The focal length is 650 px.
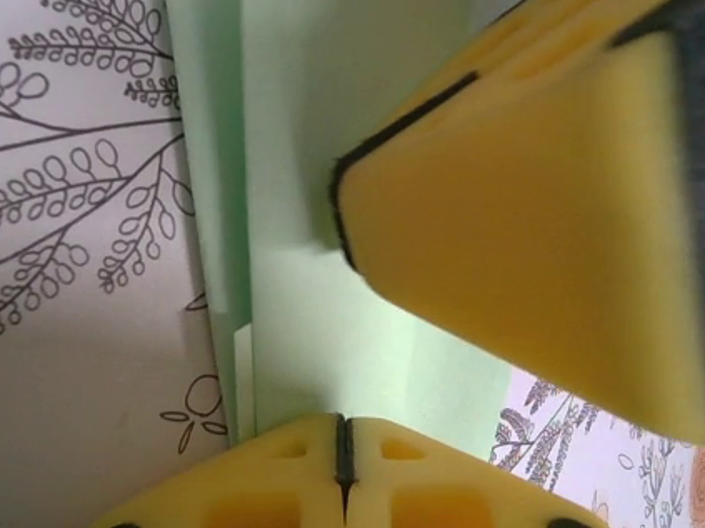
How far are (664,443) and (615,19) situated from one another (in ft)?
0.69

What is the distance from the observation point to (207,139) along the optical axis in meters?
0.08

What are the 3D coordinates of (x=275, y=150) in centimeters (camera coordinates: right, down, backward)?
(-1.1, -1.6, -8.9)

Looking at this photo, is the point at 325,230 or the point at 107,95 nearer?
the point at 107,95

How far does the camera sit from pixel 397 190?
6.7cm

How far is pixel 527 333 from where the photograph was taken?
6.3cm

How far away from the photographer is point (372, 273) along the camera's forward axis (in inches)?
2.97

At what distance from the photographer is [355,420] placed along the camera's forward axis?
0.09m

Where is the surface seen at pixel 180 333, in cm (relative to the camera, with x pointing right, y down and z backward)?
(-2.2, 0.9, -8.2)

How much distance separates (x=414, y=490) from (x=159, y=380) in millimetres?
33

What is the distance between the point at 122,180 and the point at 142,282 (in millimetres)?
12

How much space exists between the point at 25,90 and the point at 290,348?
0.159 ft

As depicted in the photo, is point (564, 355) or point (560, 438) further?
point (560, 438)

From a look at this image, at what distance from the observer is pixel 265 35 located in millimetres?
86

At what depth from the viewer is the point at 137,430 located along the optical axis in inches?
3.10

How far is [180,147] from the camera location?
3.16 inches

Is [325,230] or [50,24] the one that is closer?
[50,24]

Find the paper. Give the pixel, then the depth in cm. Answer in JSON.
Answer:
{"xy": [325, 62], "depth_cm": 9.5}
